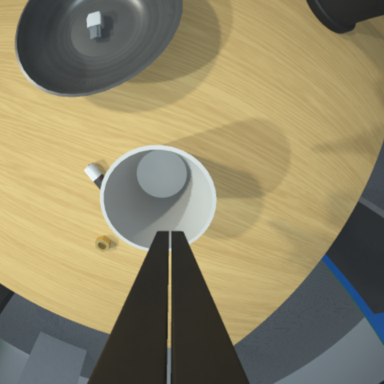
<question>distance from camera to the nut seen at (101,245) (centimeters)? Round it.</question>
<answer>25 centimeters.</answer>
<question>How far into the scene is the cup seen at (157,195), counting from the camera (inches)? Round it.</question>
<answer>9 inches.</answer>
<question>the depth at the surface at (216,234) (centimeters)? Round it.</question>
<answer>26 centimeters.</answer>
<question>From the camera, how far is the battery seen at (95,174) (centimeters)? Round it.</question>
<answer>20 centimeters.</answer>
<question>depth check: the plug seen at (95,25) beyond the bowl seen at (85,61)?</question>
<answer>No.</answer>
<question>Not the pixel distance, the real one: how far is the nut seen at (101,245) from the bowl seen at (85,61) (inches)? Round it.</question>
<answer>9 inches.</answer>
